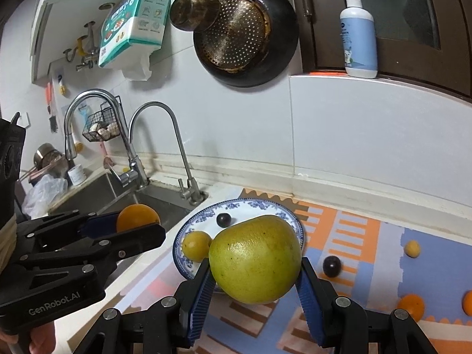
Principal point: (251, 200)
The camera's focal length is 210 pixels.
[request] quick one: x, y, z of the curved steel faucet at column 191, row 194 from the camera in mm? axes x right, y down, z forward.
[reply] (-152, -28, 474)
